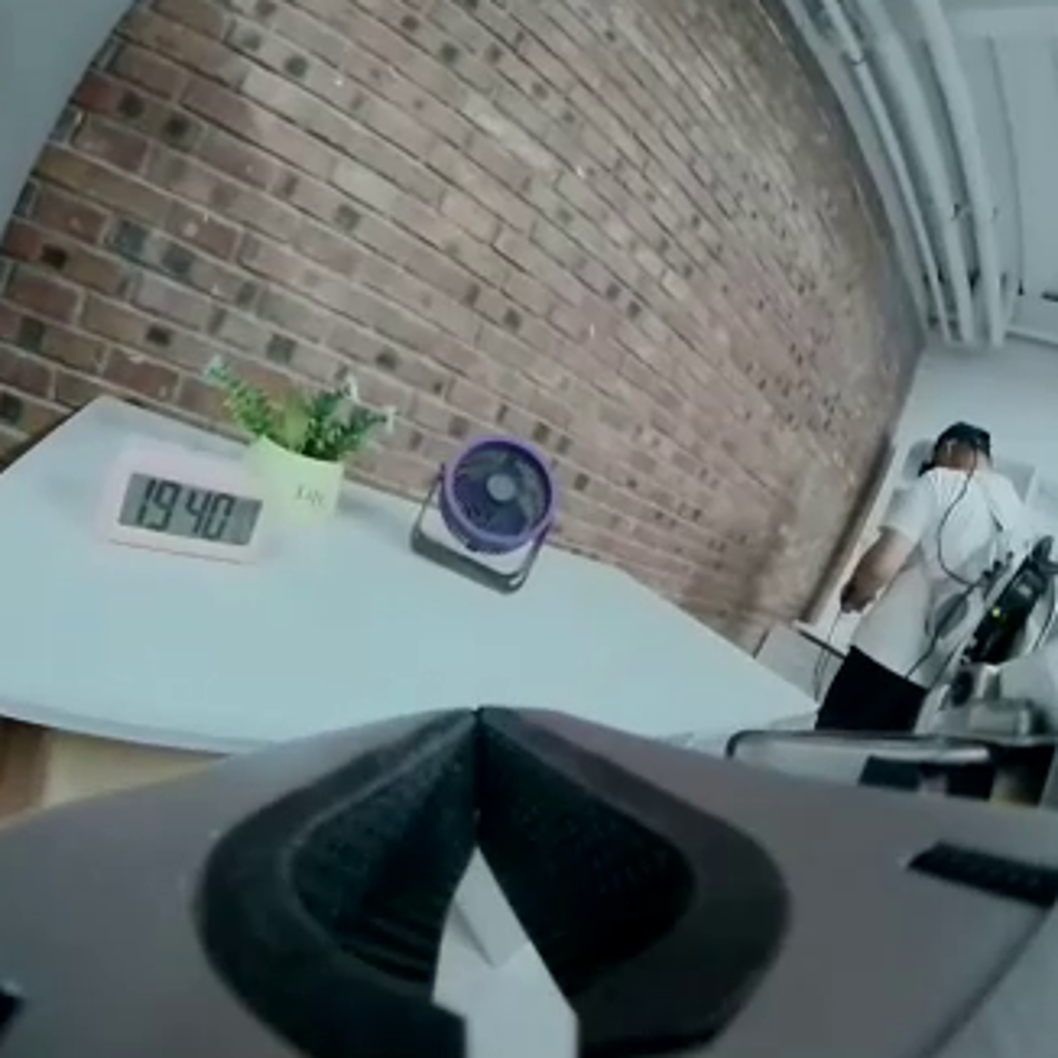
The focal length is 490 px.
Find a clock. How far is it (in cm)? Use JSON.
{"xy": [167, 498], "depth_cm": 32.7}
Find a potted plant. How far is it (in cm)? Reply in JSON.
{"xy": [306, 433], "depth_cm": 54.4}
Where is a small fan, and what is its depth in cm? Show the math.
Location: (485, 520)
Edge pixels: (437, 480), (547, 535)
Apparent span = sqrt((547 - 437)^2 + (535 - 480)^2) = 123 px
True span ≈ 15.5 cm
Depth = focal length * true span / apparent span = 490 * 15.5 / 123 = 61.7 cm
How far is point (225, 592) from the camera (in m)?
0.34
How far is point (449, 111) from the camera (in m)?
0.71
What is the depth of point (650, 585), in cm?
141.7
